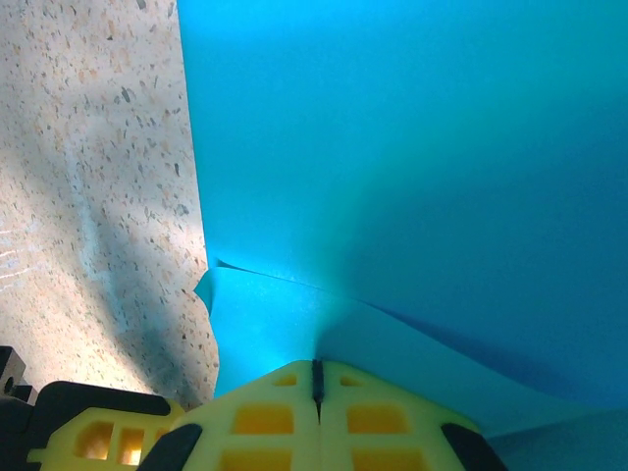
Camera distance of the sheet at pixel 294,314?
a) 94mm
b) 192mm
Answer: a) 94mm
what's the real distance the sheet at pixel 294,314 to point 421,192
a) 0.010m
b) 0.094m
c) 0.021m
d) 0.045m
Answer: d) 0.045m
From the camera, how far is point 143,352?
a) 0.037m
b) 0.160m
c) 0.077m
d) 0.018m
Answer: b) 0.160m
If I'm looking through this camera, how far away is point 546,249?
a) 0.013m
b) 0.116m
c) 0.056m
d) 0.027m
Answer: c) 0.056m
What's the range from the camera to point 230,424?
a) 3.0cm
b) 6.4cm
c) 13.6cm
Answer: b) 6.4cm
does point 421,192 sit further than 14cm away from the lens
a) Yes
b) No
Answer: b) No
